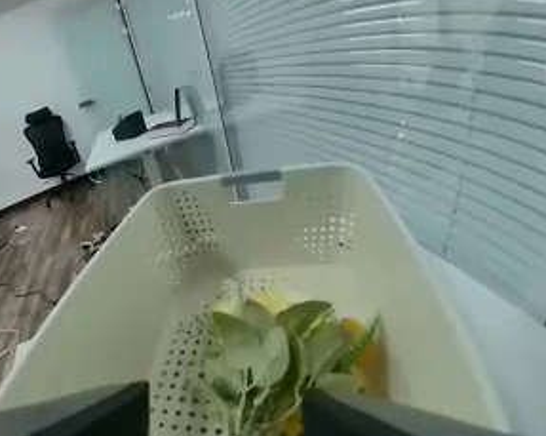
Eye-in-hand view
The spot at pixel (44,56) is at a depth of 2.70 m.
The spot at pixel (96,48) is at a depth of 2.99 m.
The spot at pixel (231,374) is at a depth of 0.17 m.
